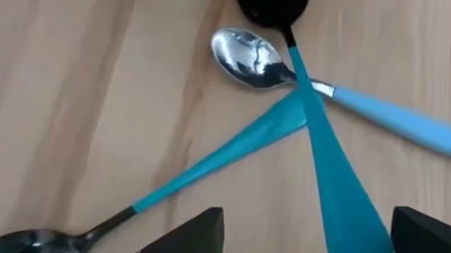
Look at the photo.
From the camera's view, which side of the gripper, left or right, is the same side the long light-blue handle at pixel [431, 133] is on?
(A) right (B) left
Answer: A
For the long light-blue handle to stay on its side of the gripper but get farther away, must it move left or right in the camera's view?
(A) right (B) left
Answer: A
